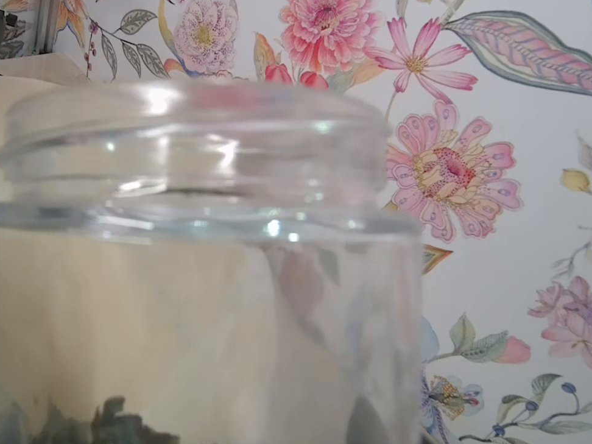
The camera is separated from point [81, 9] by 27.5 inches.
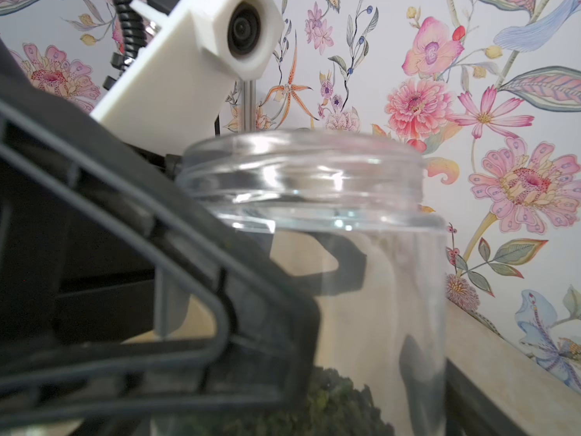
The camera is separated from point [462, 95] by 17.4 inches.
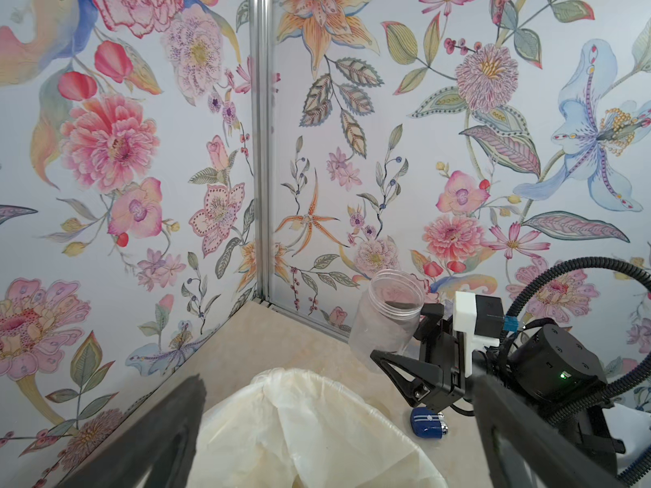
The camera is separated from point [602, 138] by 16.3 inches.
